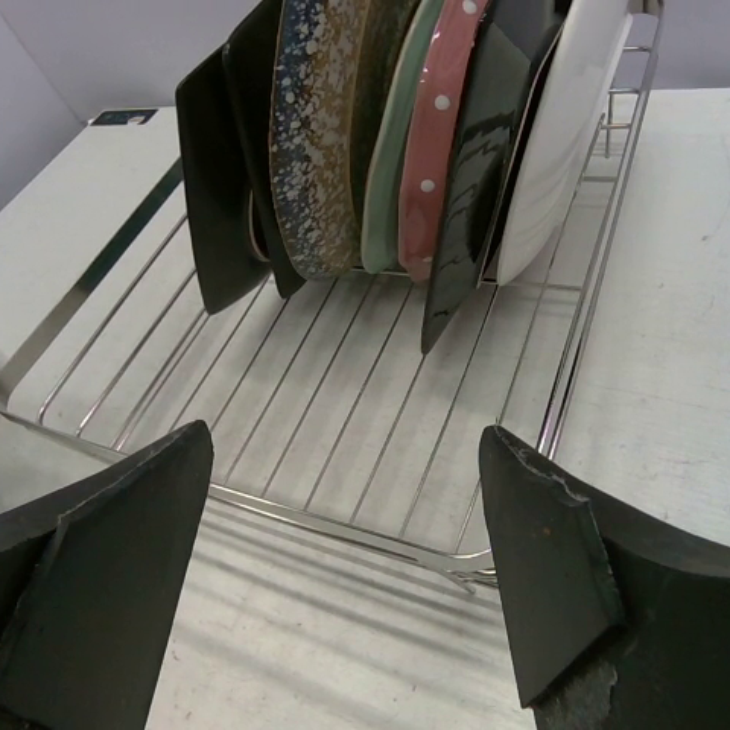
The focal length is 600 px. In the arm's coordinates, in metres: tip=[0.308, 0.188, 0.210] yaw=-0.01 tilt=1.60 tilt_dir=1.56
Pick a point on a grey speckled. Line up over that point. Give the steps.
Grey speckled: at (315, 69)
Spot straight below the gripper: (470, 654)
Offset right in the picture ~ -0.013 m
Offset up in the picture ~ 0.179 m
Picture right, in the arm's axes = (cos(yaw), sin(yaw)) = (cos(-0.01), sin(-0.01)) = (1.000, -0.010)
Picture up, in the arm's axes = (-sin(yaw), cos(yaw)) = (0.010, 1.000)
Move = offset right * picture right + offset up * picture up = -0.013 * (1.000, -0.010) + 0.179 * (0.010, 1.000) = (-0.011, 0.179) m
Target = tip + move = (0.308, 0.188) + (-0.011, 0.179) = (0.297, 0.367) m
Length of the move = sqrt((-0.011)**2 + 0.179**2) = 0.179 m
Lined up before moving (within 0.02 m)? 0.179 >= 0.02, so no
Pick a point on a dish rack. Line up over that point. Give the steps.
Dish rack: at (345, 434)
Spot straight below the gripper: (470, 654)
Offset right in the picture ~ -0.067 m
Offset up in the picture ~ 0.138 m
Picture right, in the arm's axes = (cos(yaw), sin(yaw)) = (cos(-0.01), sin(-0.01)) = (1.000, -0.010)
Picture up, in the arm's axes = (-sin(yaw), cos(yaw)) = (0.010, 1.000)
Move = offset right * picture right + offset up * picture up = -0.067 * (1.000, -0.010) + 0.138 * (0.010, 1.000) = (-0.066, 0.139) m
Target = tip + move = (0.308, 0.188) + (-0.066, 0.139) = (0.242, 0.327) m
Length of the move = sqrt((-0.066)**2 + 0.139**2) = 0.154 m
Lined up before moving (within 0.02 m)? 0.154 >= 0.02, so no
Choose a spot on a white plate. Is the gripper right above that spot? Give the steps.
White plate: at (596, 26)
Spot straight below the gripper: (470, 654)
Offset right in the picture ~ 0.110 m
Offset up in the picture ~ 0.210 m
Picture right, in the arm's axes = (cos(yaw), sin(yaw)) = (cos(-0.01), sin(-0.01)) = (1.000, -0.010)
Picture up, in the arm's axes = (-sin(yaw), cos(yaw)) = (0.010, 1.000)
Move = offset right * picture right + offset up * picture up = 0.110 * (1.000, -0.010) + 0.210 * (0.010, 1.000) = (0.112, 0.209) m
Target = tip + move = (0.308, 0.188) + (0.112, 0.209) = (0.420, 0.397) m
Length of the move = sqrt(0.112**2 + 0.209**2) = 0.237 m
Lined up (within 0.02 m)? 0.237 >= 0.02, so no
